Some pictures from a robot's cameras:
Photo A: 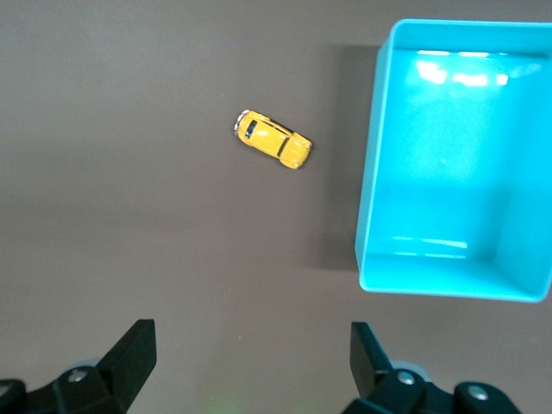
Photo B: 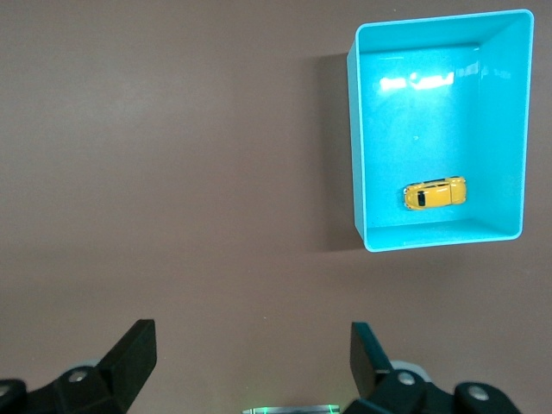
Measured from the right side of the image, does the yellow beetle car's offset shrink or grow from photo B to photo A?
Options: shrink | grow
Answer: grow
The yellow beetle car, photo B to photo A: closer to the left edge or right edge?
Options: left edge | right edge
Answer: left edge
